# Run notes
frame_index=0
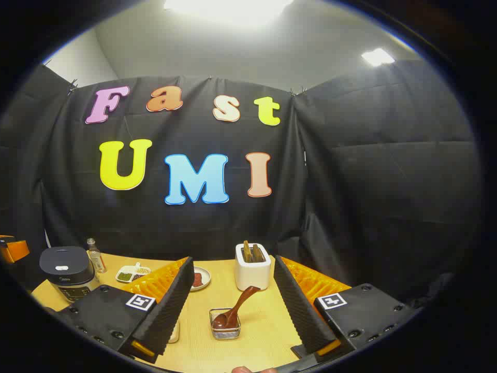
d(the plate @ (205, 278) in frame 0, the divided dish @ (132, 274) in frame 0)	343 mm
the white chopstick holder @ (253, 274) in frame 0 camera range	510 mm
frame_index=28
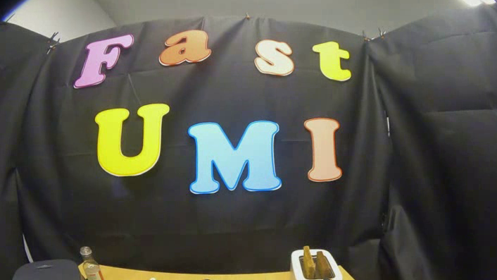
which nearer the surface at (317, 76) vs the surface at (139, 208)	the surface at (139, 208)
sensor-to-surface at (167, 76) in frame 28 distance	894 mm
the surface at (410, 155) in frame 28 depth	805 mm
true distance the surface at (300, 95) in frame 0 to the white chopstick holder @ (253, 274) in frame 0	1419 mm
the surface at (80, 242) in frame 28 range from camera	692 mm
